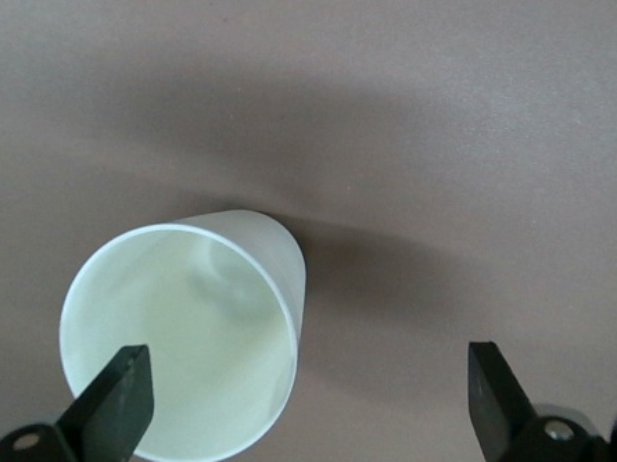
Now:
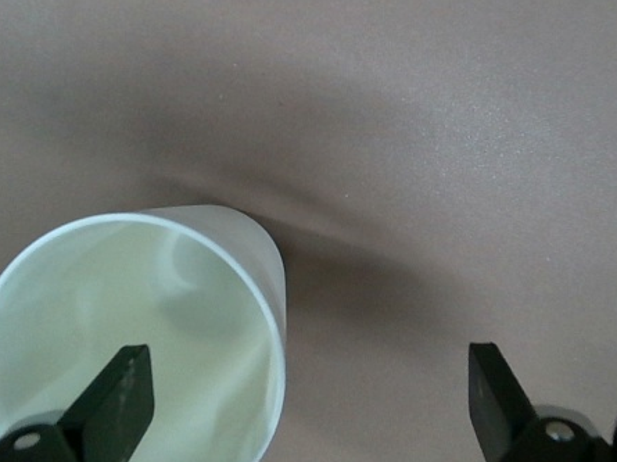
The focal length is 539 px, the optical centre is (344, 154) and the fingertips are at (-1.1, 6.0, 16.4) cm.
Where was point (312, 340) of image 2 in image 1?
[335, 315]
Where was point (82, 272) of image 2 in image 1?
[136, 275]
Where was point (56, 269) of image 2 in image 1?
[115, 275]
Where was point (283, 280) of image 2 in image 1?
[302, 270]
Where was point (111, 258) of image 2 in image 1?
[157, 263]
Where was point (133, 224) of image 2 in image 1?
[172, 232]
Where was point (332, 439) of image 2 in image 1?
[362, 397]
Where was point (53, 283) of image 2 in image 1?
[113, 287]
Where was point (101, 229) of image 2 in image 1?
[147, 238]
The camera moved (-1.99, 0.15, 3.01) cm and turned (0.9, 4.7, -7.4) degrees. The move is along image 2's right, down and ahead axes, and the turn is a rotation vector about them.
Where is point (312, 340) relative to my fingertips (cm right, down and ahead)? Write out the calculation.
Same point in image 1: (335, 315)
Lens distortion: small
Corrected for the turn = (335, 315) rotated by (-0.9, -4.7, 7.4) degrees = (269, 320)
Parallax in x = 269 - 312 = -43 px
Pixels from centre = 269 - 344 = -75 px
Depth = (focal length × move right - pixels from centre × move ahead) / parallax = (539 × (-1.99) - (-75) × 3.01) / (-43) = (-1072.61 - (-225.75)) / (-43) = -846.86 / (-43) = 19.7 cm
Right of the camera = (x - centre x) × depth / focal length = (312 - 344) × 19.7 / 539 = -1.2 cm
Down from the camera = (y - centre y) × depth / focal length = (340 - 154) × 19.7 / 539 = 6.8 cm
From the fingertips = (right, down, depth) - fingertips = (-1.2, 6.8, 19.7) - (-1.1, 6.0, 16.4) = (-0.1, 0.8, 3.3) cm
Would closing now pinch that exact spot? no
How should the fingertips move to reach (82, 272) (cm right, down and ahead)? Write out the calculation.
Same point in image 1: (136, 275)
Lens distortion: small, but the point shifts too little to triangulate reliably
Depth by eye ≈ 16.6 cm
Right of the camera = (x - centre x) × depth / focal length = (82 - 344) × 16.6 / 539 = -8.1 cm
Down from the camera = (y - centre y) × depth / focal length = (272 - 154) × 16.6 / 539 = 3.6 cm
From the fingertips = (right, down, depth) - fingertips = (-8.1, 3.6, 16.6) - (-1.1, 6.0, 16.4) = (-7.0, -2.4, 0.2) cm
Would closing now pinch that exact spot? no
